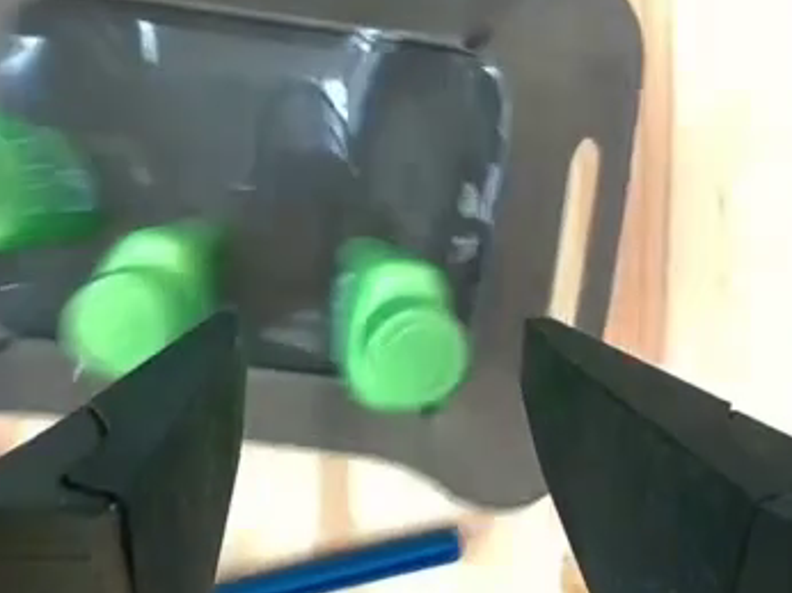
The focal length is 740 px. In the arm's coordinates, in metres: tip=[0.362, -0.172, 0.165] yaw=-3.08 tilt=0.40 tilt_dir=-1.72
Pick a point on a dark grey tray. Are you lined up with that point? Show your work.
Dark grey tray: pixel (587, 97)
Going straight down, the gripper lands at: (332, 305)
Gap right in the picture ≈ 0.064 m
Gap up in the picture ≈ 0.053 m
Picture right, in the arm's axes = (cos(yaw), sin(yaw)) = (cos(-3.08), sin(-3.08)) = (-0.998, -0.062)
Picture up, in the arm's axes = (-sin(yaw), cos(yaw)) = (0.062, -0.998)
Move = gap right × picture right + gap up × picture up = 0.064 × (-0.998, -0.062) + 0.053 × (0.062, -0.998) = (-0.061, -0.057) m
Goal = tip + move = (0.362, -0.172) + (-0.061, -0.057) = (0.301, -0.229) m
Length of the move = √((-0.061)² + (-0.057)²) = 0.083 m
Lined up (within 0.02 m)? 0.083 ≥ 0.02, so no
